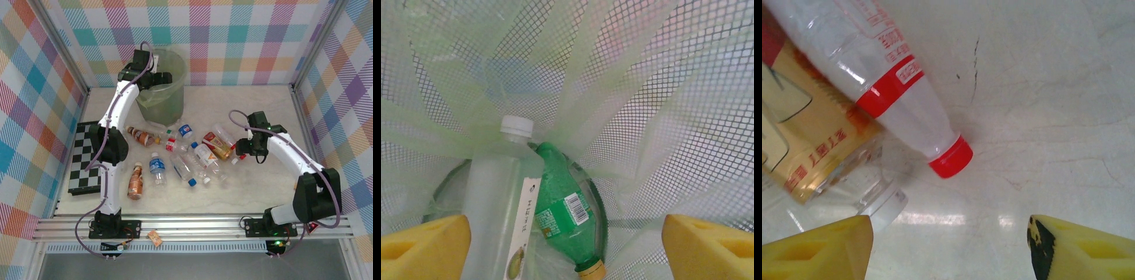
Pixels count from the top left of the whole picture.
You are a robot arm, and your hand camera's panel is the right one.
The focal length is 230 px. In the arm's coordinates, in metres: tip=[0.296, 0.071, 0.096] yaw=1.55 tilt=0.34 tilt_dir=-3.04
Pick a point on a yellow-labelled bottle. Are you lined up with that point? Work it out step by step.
Yellow-labelled bottle: pixel (814, 139)
Spot straight below the gripper: (953, 172)
Gap right in the image ≈ -0.071 m
Gap up in the image ≈ 0.034 m
Image right, in the arm's axes = (cos(yaw), sin(yaw)) = (cos(1.55), sin(1.55)) = (0.021, 1.000)
Image up, in the arm's axes = (-sin(yaw), cos(yaw)) = (-1.000, 0.021)
Move = gap right × image right + gap up × image up = -0.071 × (0.021, 1.000) + 0.034 × (-1.000, 0.021) = (-0.035, -0.070) m
Target = tip + move = (0.296, 0.071) + (-0.035, -0.070) = (0.261, 0.001) m
Distance to move = √((-0.035)² + (-0.070)²) = 0.078 m
Lined up (within 0.02 m)? 0.078 ≥ 0.02, so no
